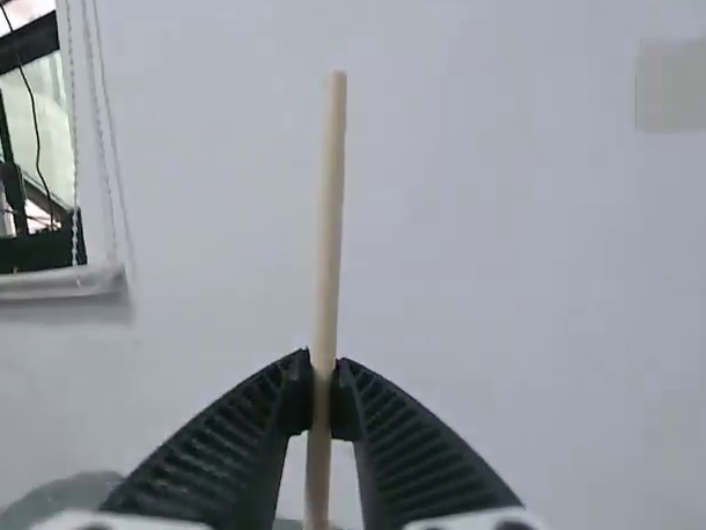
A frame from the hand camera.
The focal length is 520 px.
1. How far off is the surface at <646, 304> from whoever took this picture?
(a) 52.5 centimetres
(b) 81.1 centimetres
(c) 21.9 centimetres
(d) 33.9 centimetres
(d) 33.9 centimetres
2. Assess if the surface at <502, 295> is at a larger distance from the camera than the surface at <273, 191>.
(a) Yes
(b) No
(b) No
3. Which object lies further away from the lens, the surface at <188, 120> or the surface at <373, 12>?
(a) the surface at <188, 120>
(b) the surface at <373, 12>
(a) the surface at <188, 120>
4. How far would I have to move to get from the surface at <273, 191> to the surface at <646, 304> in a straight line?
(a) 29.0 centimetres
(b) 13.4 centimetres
(a) 29.0 centimetres
